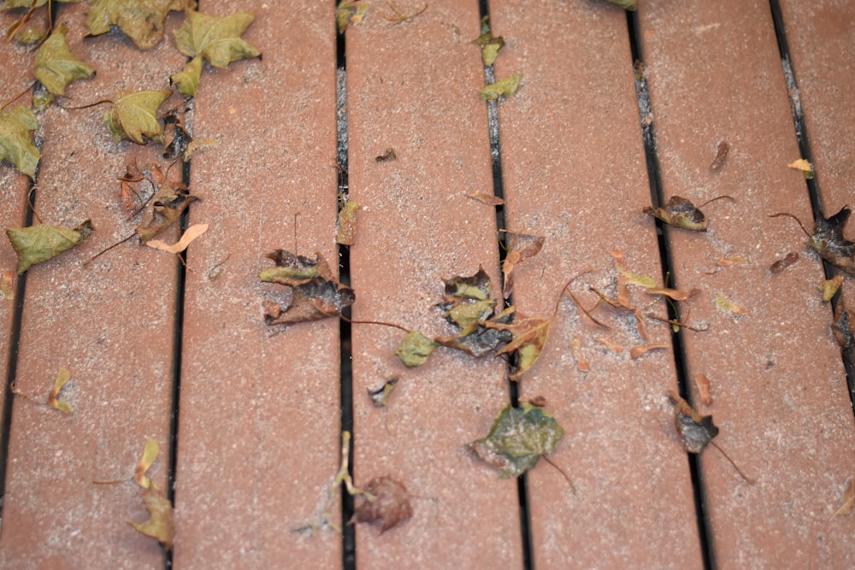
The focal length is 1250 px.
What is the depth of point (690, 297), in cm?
111.1
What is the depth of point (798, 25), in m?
1.226
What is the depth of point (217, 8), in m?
1.233
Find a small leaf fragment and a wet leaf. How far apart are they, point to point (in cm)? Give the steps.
Small leaf fragment: at (518, 439), depth ≈ 105.9 cm
Wet leaf: at (304, 289), depth ≈ 110.5 cm
Offset across the image ≈ 22.6 cm
Depth offset = 110.5 − 105.9 = 4.6 cm
Distance = √(offset across the image² + depth offset²) = √(22.6² + 4.6²) = 23.1 cm
